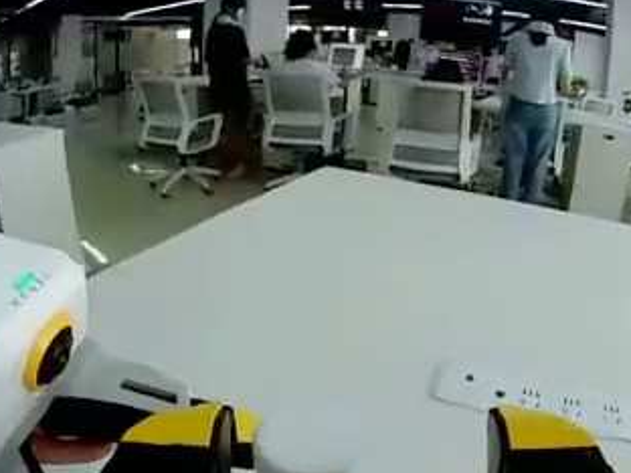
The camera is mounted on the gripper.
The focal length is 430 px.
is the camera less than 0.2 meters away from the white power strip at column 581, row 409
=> no
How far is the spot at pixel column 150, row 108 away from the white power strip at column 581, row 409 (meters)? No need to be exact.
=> Roughly 3.18 meters in a straight line.
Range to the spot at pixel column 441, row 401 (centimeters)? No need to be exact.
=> Maybe 34 centimeters.
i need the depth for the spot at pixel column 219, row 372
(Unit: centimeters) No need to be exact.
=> The camera is 37 centimeters from the spot at pixel column 219, row 372.
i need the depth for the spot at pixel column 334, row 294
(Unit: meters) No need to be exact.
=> Approximately 0.50 meters.
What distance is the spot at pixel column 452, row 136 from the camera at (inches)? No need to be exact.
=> Roughly 90 inches from the viewpoint.
